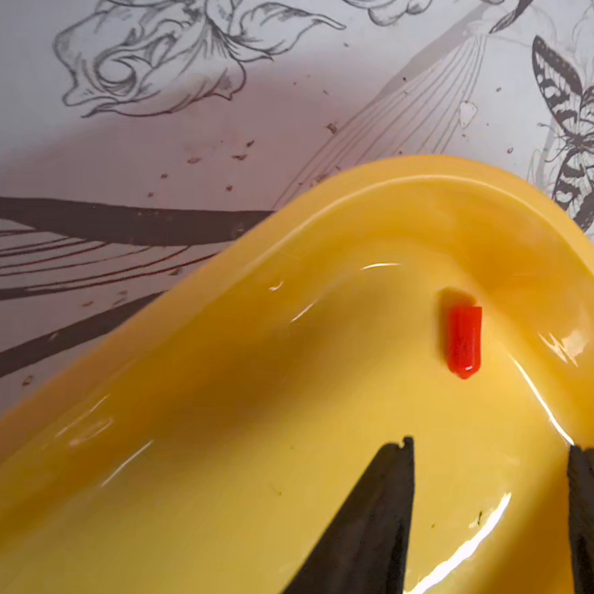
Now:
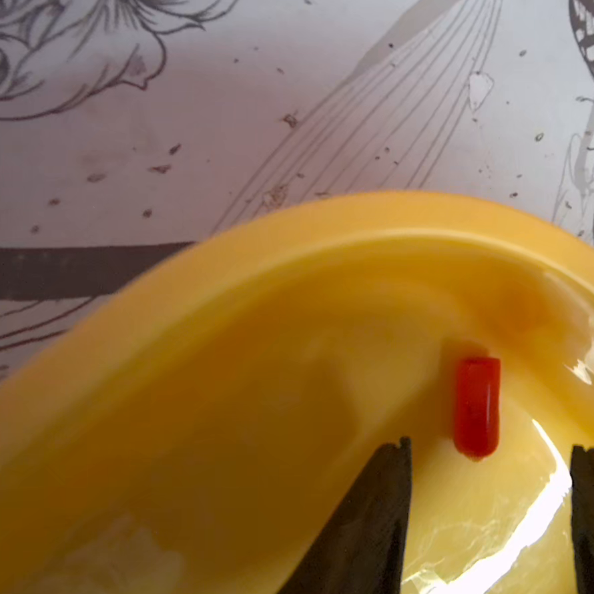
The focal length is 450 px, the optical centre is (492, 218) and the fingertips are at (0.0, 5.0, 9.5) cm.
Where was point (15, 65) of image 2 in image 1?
[141, 78]
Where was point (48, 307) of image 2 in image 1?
[157, 251]
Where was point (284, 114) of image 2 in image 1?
[328, 123]
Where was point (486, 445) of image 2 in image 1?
[471, 366]
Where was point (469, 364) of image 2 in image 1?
[460, 308]
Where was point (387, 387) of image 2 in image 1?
[400, 319]
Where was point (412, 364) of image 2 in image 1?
[416, 307]
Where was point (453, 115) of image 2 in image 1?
[448, 131]
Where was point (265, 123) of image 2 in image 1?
[314, 128]
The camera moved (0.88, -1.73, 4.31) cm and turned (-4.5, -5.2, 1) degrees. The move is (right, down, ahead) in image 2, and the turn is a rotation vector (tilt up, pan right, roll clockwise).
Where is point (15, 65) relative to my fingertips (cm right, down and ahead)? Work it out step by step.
Match in image 1: (141, 78)
Lens distortion: small
Corrected for the turn = (141, 78) rotated by (4.5, 5.2, -1) degrees = (192, 54)
Parallax in x = 192 - 15 = 177 px
Pixels from centre = 192 - 492 = -300 px
Depth = (focal length * move right - pixels from centre * move ahead) / parallax = (450 * 0.88 - (-300) * 4.31) / 177 = (396 - (-1293)) / 177 = 1689 / 177 = 9.5 cm
Right of the camera: about -10.1 cm
Down from the camera: about -3.1 cm
Offset = (right, down, depth) - fingertips = (-10.1, -3.1, 9.5) - (0.0, 5.0, 9.5) = (-10.1, -8.1, 0.0) cm
Between the fingers? no
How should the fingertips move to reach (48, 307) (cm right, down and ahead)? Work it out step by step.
Match in image 1: (157, 251)
Lens distortion: small
Corrected for the turn = (157, 251) rotated by (4.5, 5.2, -1) degrees = (218, 220)
Parallax in x = 218 - 48 = 170 px
Pixels from centre = 218 - 492 = -274 px
Depth = (focal length * move right - pixels from centre * move ahead) / parallax = (450 * 0.88 - (-274) * 4.31) / 170 = (396 - (-1180.94)) / 170 = 1576.94 / 170 = 9.3 cm
Right of the camera = (x - centre x) * depth / focal length = (48 - 492) * 9.3 / 450 = -9.2 cm
Down from the camera = (y - centre y) * depth / focal length = (307 - 218) * 9.3 / 450 = 1.8 cm
Offset = (right, down, depth) - fingertips = (-9.2, 1.8, 9.3) - (0.0, 5.0, 9.5) = (-9.2, -3.2, -0.2) cm
Between the fingers? no
